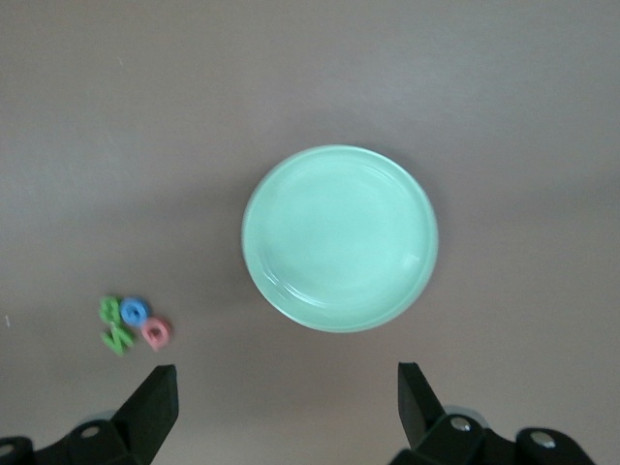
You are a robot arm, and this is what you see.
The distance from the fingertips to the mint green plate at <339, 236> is 10.0 inches.
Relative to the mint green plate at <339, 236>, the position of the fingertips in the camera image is lower.
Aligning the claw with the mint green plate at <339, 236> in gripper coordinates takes 1.7 inches right and 1.1 inches up.
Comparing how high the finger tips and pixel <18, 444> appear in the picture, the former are higher.
